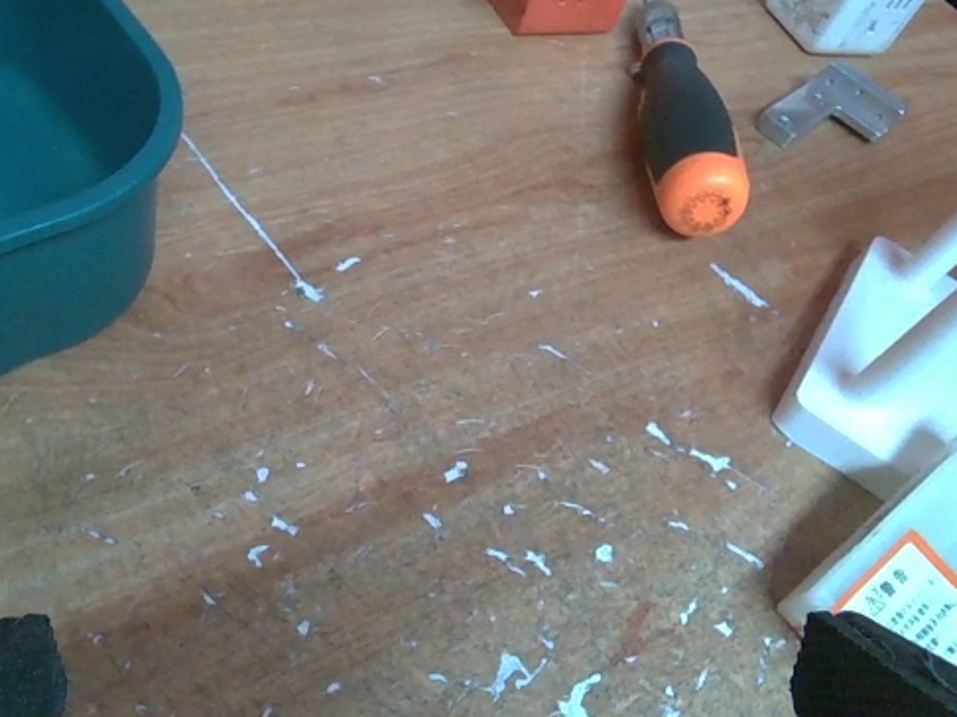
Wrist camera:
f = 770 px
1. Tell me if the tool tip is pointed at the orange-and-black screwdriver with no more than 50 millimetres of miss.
no
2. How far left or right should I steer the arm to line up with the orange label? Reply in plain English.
It comes to 135 millimetres right.
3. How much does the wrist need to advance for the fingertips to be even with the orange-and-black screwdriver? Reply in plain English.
Roughly 224 millimetres.
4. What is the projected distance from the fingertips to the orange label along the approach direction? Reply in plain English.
96 millimetres ahead.
